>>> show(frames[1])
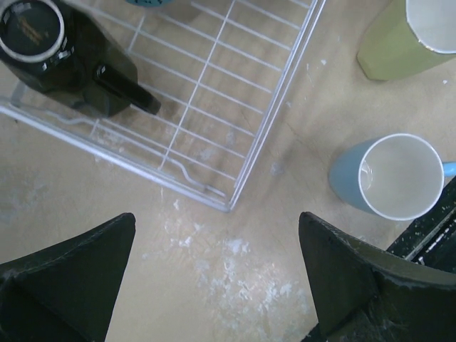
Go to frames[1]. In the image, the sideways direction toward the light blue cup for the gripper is right.
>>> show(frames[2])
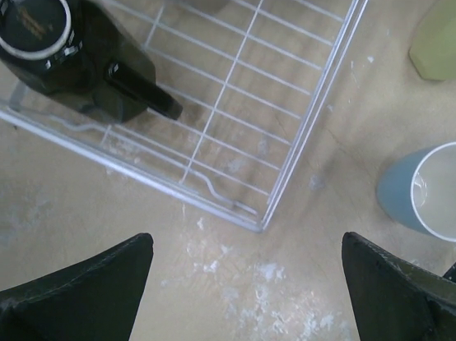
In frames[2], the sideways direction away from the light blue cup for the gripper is left.
